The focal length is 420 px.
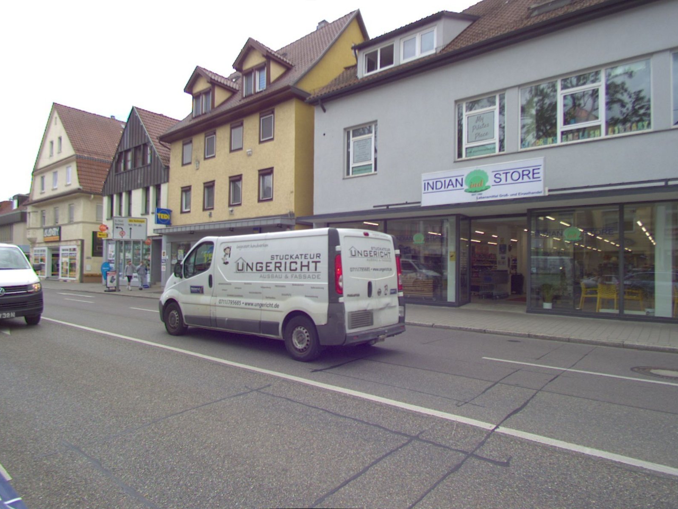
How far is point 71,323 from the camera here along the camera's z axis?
9755 millimetres

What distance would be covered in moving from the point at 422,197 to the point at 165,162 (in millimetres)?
17619

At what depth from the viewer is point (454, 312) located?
657 centimetres

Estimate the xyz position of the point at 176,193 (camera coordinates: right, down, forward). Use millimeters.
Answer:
(-9508, -3477, 24156)

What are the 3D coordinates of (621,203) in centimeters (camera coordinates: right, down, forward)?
(727, -128, 1139)

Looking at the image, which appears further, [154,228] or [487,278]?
[154,228]

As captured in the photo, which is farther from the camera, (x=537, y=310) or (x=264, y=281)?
(x=537, y=310)

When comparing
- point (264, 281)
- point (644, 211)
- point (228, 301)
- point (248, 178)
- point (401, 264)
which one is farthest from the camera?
point (248, 178)

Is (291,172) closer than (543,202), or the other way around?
(543,202)

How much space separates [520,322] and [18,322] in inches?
486

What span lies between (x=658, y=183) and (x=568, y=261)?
8.15 metres

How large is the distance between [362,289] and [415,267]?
75 cm

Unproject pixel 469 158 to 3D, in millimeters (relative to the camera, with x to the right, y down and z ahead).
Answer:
(4134, -2957, 13677)

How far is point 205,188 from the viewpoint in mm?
22460

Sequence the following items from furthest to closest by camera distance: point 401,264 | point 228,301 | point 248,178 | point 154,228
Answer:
point 154,228 > point 248,178 > point 228,301 > point 401,264

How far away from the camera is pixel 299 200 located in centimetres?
1847

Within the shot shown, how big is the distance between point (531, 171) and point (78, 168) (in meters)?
33.8

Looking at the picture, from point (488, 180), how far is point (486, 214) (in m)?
2.27

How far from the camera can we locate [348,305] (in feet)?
18.4

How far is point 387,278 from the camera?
17.6 feet

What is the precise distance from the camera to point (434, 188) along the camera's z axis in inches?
520

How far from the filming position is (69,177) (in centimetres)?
3451

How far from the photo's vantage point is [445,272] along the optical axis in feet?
21.4
